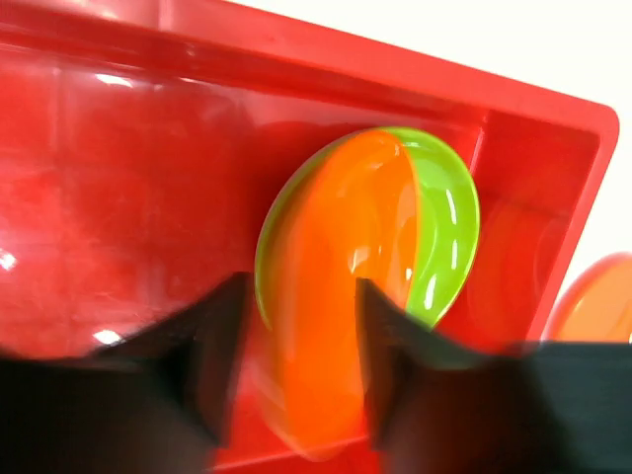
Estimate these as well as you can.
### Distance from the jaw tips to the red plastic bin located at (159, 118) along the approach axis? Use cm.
7.4 centimetres

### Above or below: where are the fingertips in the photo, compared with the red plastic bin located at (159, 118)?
Below

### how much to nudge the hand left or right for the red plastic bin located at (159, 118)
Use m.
Left 0.067 metres

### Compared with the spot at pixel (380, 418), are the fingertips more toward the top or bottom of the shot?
Top

